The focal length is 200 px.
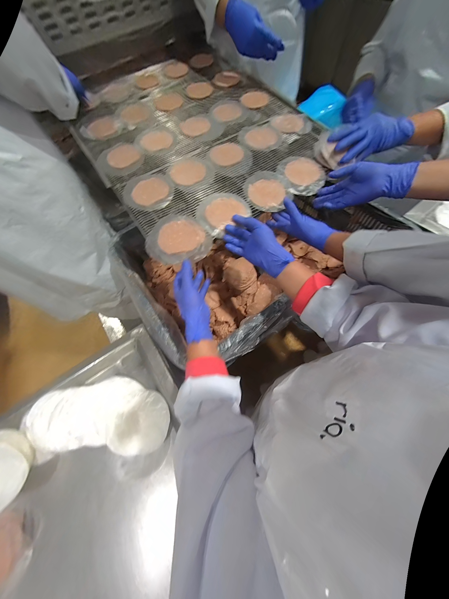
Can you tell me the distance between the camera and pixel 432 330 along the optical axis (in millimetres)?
223

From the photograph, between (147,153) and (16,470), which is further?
(147,153)

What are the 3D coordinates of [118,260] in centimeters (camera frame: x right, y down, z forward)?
(-32.2, -11.7, 59.4)

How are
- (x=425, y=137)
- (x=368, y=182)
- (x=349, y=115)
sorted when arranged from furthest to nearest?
(x=349, y=115)
(x=425, y=137)
(x=368, y=182)

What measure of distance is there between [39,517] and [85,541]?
0.387 feet

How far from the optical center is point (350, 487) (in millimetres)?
126

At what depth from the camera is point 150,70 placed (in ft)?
2.425

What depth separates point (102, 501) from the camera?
1.323 feet

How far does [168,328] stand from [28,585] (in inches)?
20.31

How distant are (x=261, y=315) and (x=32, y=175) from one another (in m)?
0.613

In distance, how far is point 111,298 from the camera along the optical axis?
2.394 feet

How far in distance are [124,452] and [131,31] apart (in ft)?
4.047

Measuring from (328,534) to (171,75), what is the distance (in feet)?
3.734

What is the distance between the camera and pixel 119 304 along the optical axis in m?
0.790

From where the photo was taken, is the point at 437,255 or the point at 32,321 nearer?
the point at 437,255

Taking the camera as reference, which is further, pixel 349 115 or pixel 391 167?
pixel 349 115

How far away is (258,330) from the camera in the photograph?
457mm

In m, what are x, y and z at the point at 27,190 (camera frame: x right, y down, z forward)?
(-0.446, -0.247, 0.445)

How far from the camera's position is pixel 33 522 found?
399 millimetres

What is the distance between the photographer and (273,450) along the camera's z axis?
0.189 m

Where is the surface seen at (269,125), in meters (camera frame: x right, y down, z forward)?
(0.132, -0.512, 0.579)

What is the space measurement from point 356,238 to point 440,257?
0.123 meters

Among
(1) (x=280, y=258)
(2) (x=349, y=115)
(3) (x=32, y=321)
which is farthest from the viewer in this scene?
(3) (x=32, y=321)
